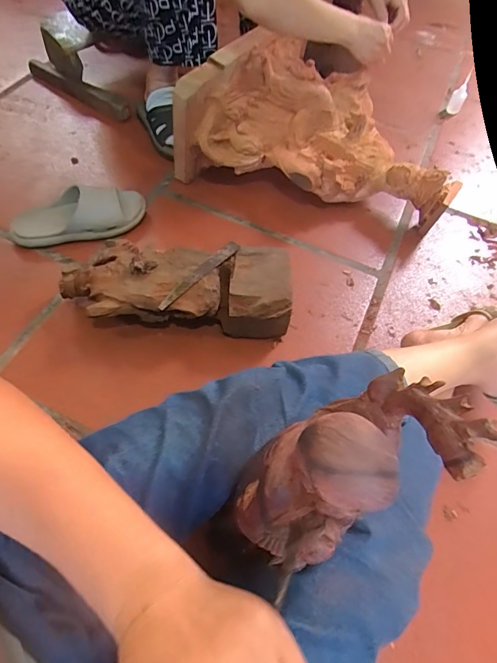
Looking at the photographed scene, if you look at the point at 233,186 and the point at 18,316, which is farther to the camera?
the point at 233,186

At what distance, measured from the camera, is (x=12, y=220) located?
80.9 cm

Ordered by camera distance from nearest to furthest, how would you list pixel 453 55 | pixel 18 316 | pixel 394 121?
pixel 18 316, pixel 394 121, pixel 453 55

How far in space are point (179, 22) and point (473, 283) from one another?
74.5cm

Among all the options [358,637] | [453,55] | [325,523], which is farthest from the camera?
[453,55]

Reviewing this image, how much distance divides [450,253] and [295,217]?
32.7cm

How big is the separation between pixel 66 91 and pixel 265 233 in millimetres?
653

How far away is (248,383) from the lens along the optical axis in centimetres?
41.1

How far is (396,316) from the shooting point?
0.753 m

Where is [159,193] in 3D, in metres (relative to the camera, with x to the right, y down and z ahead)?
(-0.197, -0.305, 0.890)

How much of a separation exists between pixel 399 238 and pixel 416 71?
0.672 meters

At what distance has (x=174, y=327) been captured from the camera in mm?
703

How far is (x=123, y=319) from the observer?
69.5 cm

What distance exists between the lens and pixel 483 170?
973 mm

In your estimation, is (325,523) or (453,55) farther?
(453,55)

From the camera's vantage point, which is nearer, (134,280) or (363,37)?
(134,280)

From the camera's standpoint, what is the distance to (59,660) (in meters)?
0.302

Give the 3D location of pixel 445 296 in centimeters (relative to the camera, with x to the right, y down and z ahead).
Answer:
(38.2, -6.7, 78.2)

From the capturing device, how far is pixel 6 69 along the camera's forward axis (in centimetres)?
106.7

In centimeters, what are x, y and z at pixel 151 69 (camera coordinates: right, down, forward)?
(-21.9, -59.0, 91.1)

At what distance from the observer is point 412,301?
0.771 metres

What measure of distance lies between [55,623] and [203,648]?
0.207 meters

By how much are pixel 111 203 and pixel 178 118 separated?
0.203 meters
